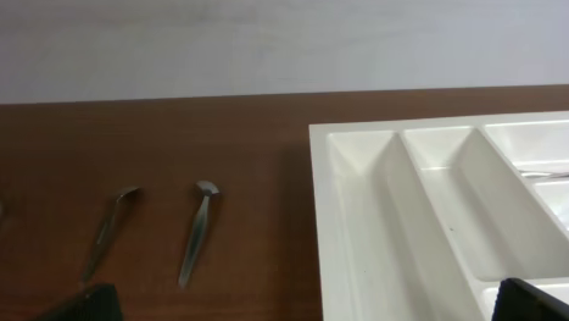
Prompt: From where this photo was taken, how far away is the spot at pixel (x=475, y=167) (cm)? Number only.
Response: 38.8

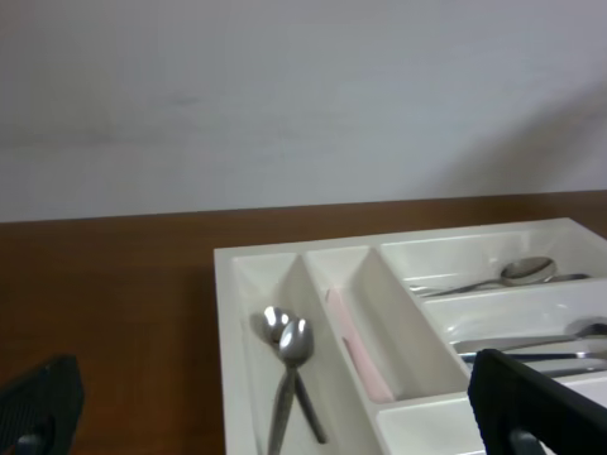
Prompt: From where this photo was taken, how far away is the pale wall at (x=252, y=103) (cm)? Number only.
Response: 59.1

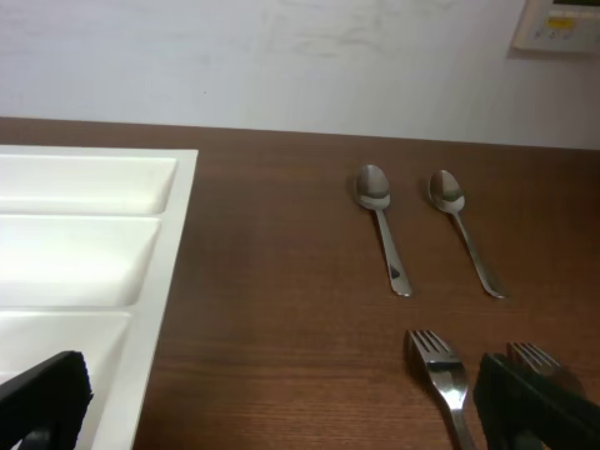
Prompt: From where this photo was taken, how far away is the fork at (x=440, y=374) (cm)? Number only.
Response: 27.4

